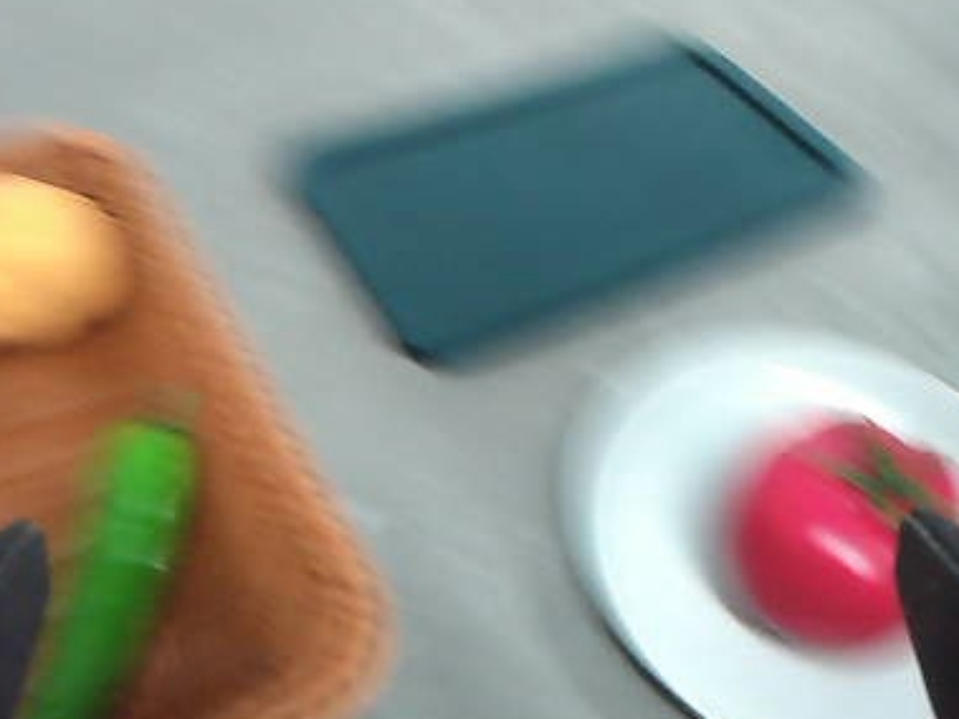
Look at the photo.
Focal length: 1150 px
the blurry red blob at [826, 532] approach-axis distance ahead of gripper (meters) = 0.21
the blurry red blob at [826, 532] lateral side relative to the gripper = right
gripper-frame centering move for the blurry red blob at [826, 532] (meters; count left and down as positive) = (-0.11, 0.13)
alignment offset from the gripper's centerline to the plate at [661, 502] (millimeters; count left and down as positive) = (-69, 165)
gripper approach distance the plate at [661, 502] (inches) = 11
